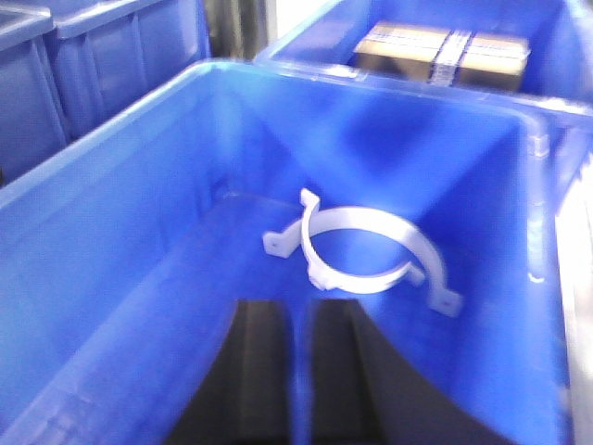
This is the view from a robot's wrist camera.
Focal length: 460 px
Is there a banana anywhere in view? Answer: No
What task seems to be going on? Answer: Picking white curved parts from a bin
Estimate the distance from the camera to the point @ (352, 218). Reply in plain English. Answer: The distance between the lens and the point @ (352, 218) is 49.0 cm.
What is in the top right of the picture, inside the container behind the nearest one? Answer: A brown box with a strip of tape
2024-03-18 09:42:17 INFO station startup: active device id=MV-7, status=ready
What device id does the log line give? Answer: MV-7
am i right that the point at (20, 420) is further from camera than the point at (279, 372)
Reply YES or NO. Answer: YES
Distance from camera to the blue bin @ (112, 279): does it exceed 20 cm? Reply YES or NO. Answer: YES
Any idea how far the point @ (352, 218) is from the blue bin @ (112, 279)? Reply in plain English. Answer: The blue bin @ (112, 279) lies at a distance from the point @ (352, 218) of about 24.3 cm.
